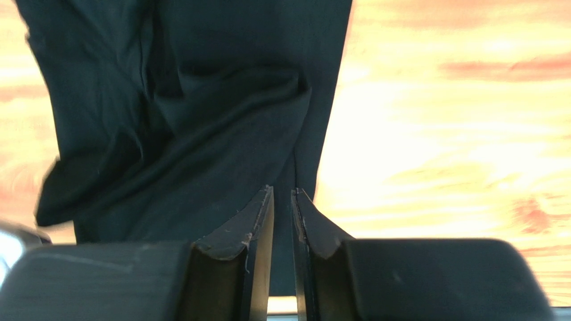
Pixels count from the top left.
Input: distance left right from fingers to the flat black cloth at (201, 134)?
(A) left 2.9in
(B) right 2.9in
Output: A
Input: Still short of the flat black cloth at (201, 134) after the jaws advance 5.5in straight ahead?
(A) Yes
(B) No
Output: B
